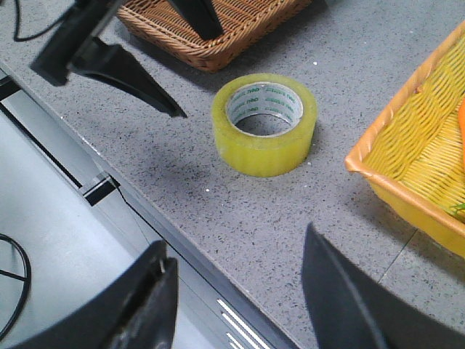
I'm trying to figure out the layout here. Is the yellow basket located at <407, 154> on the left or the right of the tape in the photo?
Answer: Right.
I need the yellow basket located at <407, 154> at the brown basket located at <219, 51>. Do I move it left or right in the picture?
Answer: Left.
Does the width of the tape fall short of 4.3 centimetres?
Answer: No.
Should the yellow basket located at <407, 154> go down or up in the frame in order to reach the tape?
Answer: Up.
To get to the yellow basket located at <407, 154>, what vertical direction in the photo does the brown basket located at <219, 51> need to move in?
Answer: Down.
